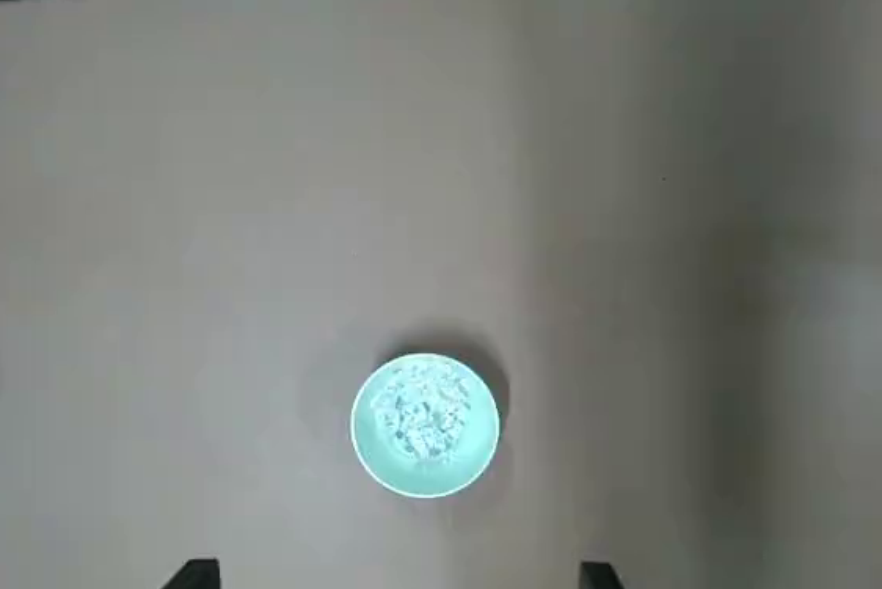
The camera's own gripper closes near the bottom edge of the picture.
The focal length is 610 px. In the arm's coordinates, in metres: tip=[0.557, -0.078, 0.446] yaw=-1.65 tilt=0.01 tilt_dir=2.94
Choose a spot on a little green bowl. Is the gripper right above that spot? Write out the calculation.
Little green bowl: pixel (407, 475)
Spot straight below the gripper: (435, 364)
Offset right in the picture ≈ -0.029 m
Offset up in the picture ≈ -0.108 m
Picture right, in the arm's axes = (cos(yaw), sin(yaw)) = (cos(-1.65), sin(-1.65)) = (-0.079, -0.997)
Picture up, in the arm's axes = (-sin(yaw), cos(yaw)) = (0.997, -0.079)
Move = offset right × picture right + offset up × picture up = -0.029 × (-0.079, -0.997) + (-0.108) × (0.997, -0.079) = (-0.105, 0.037) m
Goal = tip + move = (0.557, -0.078) + (-0.105, 0.037) = (0.452, -0.041) m
Distance to move = √((-0.105)² + 0.037²) = 0.111 m
Lined up (within 0.02 m)? 0.111 ≥ 0.02, so no
